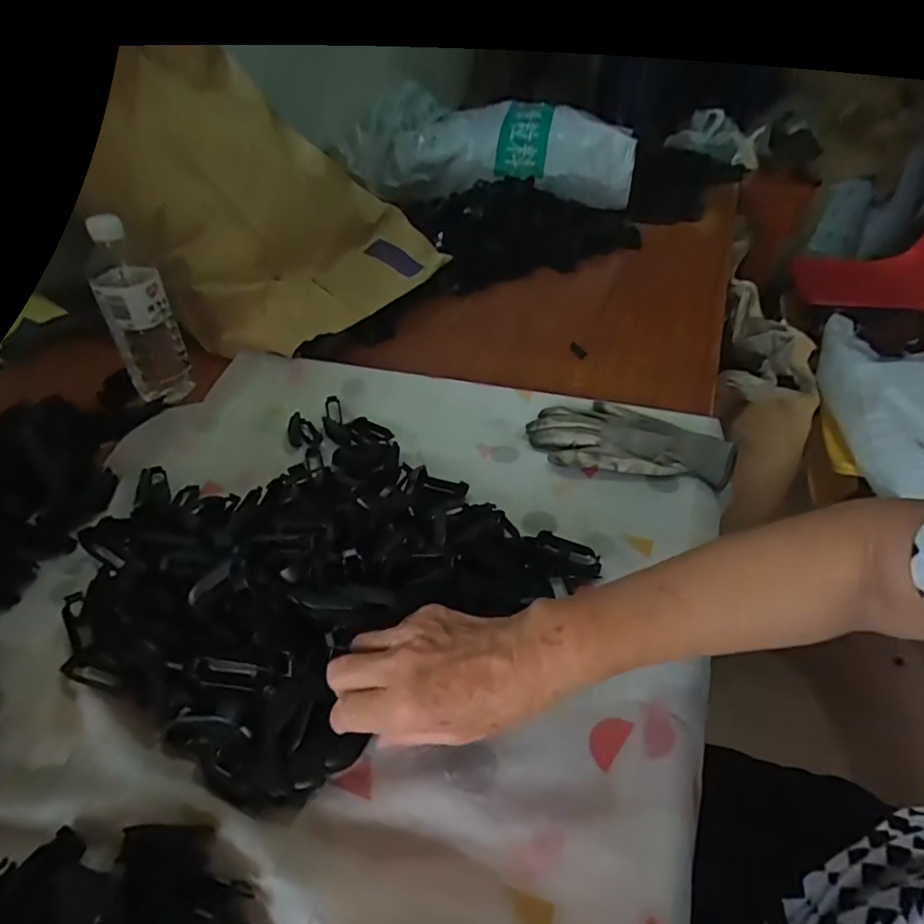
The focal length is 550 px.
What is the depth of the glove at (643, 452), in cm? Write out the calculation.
Edge pixels: (526, 425), (735, 457)
True size ≈ 23.4 cm
Size in pixels = √((735 − 526)² + (457 − 425)²) = 211 px
Distance = focal length × true size / size in pixels = 550 × 23.4 / 211 = 61.0 cm
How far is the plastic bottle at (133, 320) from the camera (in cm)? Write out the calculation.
Edge pixels: (96, 214), (175, 403)
True size ≈ 24.0 cm
Size in pixels = √((175 − 96)² + (403 − 214)²) = 205 px
Distance = focal length × true size / size in pixels = 550 × 24.0 / 205 = 64.4 cm
